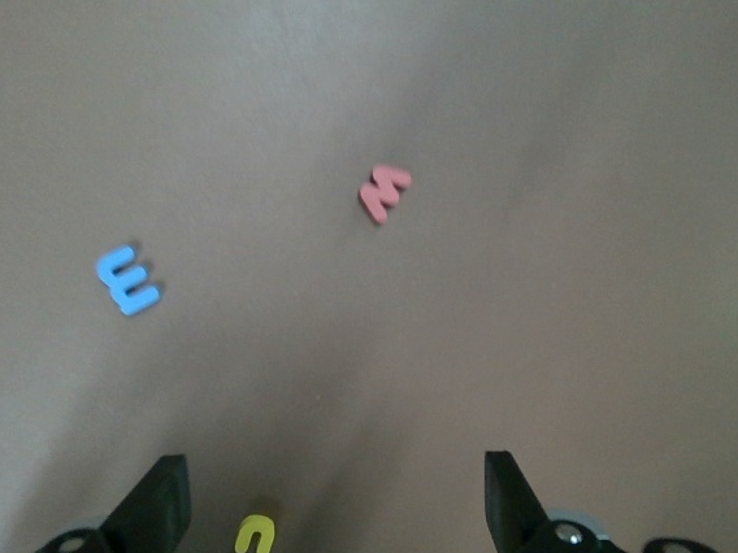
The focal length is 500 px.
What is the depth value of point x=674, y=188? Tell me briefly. Looks like 14.5 inches.
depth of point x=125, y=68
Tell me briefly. About 11.4 inches from the camera.
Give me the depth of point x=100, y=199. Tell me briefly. That's 11.6 inches.
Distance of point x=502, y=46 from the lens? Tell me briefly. It's roughly 13.0 inches from the lens.
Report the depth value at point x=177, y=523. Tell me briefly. About 5.5 inches from the camera.
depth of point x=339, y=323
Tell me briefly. It's roughly 13.0 inches from the lens.
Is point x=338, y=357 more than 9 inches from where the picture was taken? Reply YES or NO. YES
